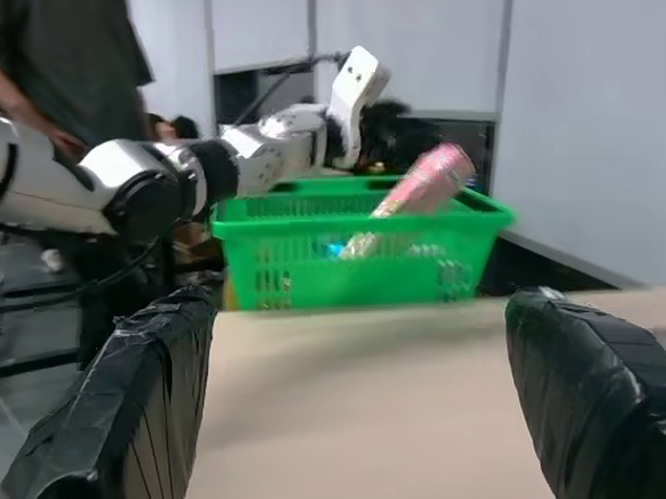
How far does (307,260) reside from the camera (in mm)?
631

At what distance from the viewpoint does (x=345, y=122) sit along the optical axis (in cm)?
53.6

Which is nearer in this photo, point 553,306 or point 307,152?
point 553,306

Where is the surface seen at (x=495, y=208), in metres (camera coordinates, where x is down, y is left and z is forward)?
(-0.051, -0.206, 0.684)

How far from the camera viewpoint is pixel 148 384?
64mm

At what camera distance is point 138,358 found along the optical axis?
67 millimetres

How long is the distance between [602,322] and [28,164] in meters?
0.346

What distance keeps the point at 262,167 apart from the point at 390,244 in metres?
0.217

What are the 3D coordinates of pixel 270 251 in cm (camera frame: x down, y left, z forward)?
(0.3, 7.2, 59.9)

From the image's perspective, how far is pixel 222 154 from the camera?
17.98 inches

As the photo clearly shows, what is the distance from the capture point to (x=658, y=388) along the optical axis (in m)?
0.064

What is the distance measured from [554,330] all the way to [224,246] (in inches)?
20.16

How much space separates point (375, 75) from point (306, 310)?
0.286m

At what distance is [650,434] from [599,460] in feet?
0.034

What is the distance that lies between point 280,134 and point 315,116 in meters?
0.054

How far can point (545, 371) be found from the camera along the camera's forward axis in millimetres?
86

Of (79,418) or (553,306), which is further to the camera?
(553,306)

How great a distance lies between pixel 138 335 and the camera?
0.240 ft

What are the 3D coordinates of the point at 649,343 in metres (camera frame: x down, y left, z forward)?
(0.013, -0.043, 0.073)

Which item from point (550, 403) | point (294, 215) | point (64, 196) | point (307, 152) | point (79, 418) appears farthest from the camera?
point (294, 215)

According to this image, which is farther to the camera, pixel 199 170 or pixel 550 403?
pixel 199 170

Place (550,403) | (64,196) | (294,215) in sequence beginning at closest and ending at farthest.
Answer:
(550,403), (64,196), (294,215)

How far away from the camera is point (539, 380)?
8.8cm
